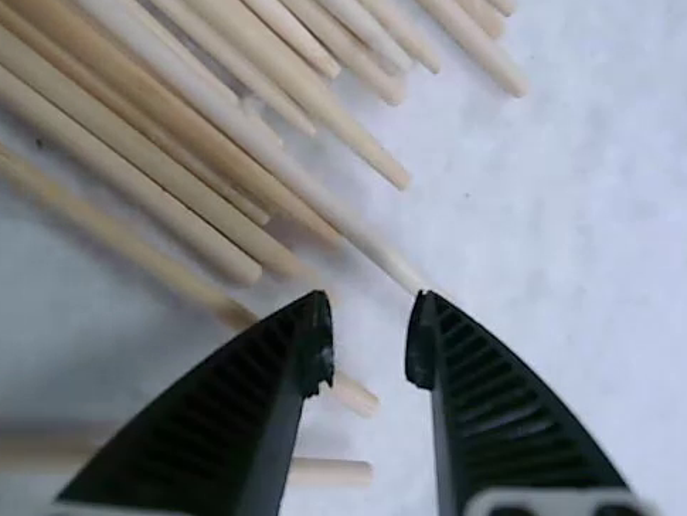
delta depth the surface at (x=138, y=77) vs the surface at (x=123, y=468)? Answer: 4.1 cm.
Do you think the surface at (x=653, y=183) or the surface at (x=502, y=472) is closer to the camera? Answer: The surface at (x=502, y=472).
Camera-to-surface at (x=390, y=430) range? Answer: 16.2 cm.
